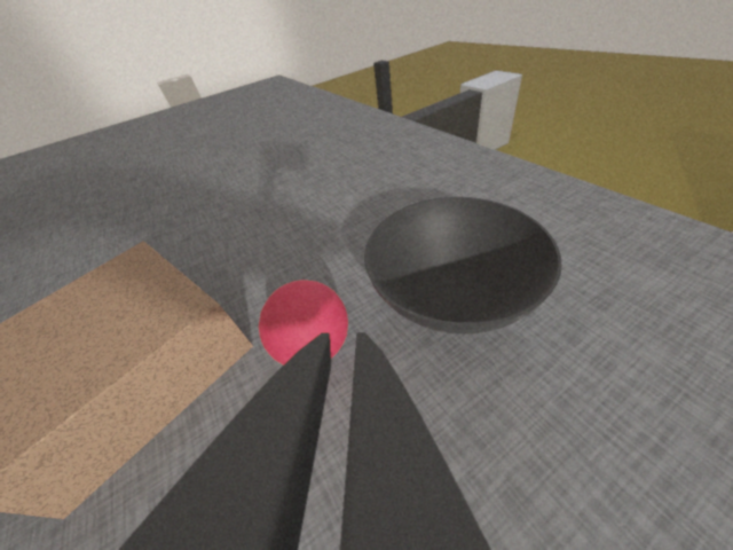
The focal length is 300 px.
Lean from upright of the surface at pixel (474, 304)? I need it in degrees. 90
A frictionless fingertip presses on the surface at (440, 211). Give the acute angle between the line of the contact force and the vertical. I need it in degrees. 69
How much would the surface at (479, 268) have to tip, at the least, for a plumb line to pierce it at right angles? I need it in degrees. 42
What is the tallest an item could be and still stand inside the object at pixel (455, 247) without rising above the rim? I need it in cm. 5.4
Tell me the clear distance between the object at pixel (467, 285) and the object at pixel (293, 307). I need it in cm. 2.7
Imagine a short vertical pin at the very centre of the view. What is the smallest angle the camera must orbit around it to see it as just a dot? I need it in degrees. 44
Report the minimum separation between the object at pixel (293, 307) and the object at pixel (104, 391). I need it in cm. 2.4
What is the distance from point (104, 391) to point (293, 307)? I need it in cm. 12.1
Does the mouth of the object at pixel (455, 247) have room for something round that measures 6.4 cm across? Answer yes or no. yes
